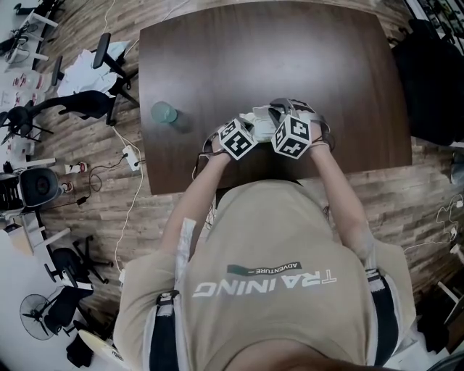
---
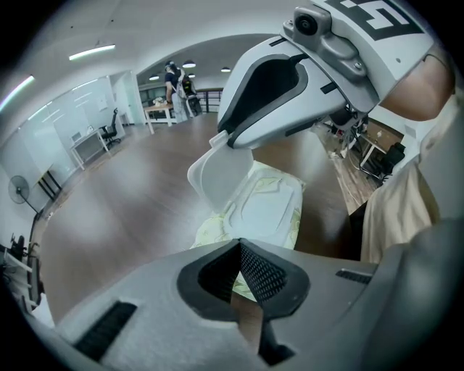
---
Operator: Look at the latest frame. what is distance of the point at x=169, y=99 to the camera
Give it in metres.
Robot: 1.594
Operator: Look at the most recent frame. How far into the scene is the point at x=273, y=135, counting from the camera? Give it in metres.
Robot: 0.083
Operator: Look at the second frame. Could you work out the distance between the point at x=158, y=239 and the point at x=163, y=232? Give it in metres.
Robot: 0.014
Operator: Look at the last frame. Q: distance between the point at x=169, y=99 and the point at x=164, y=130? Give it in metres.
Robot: 1.997
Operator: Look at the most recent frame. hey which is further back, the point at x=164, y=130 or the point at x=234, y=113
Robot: point at x=164, y=130
